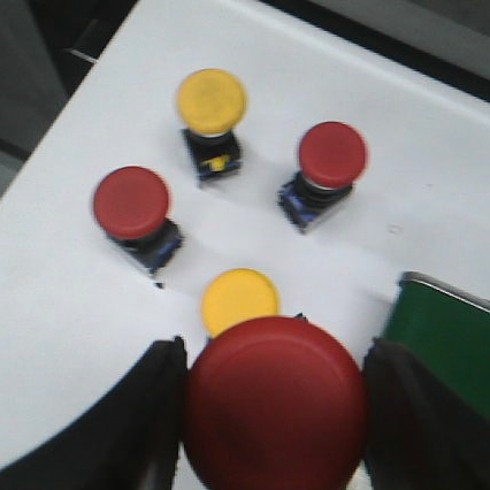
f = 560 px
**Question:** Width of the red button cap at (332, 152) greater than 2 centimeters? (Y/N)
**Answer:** Y

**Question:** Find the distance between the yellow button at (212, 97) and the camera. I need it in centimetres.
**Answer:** about 29.9 centimeters

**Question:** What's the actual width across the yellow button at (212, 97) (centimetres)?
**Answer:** about 3.6 centimeters

